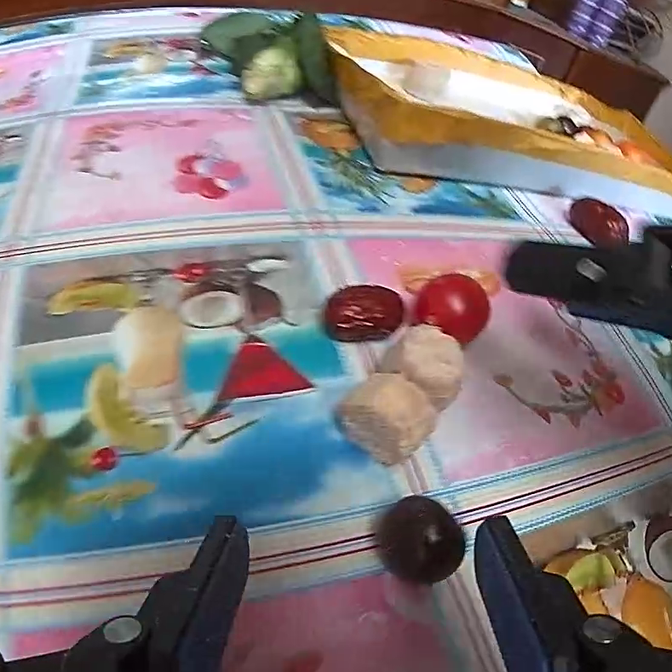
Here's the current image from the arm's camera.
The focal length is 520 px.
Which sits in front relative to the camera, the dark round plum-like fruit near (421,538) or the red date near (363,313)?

Looking at the dark round plum-like fruit near (421,538) and the red date near (363,313), the camera sits closer to the dark round plum-like fruit.

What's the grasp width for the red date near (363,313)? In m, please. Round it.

The estimated width of the red date near (363,313) is 0.02 meters.

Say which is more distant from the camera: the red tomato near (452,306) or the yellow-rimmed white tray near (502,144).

Comparing how far the red tomato near (452,306) and the yellow-rimmed white tray near (502,144) are from the camera, the farther is the yellow-rimmed white tray.

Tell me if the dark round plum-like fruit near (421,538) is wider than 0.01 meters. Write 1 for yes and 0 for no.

1

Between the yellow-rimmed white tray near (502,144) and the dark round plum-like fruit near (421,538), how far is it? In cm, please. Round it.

The distance of the dark round plum-like fruit near (421,538) from the yellow-rimmed white tray near (502,144) is about 24 centimeters.

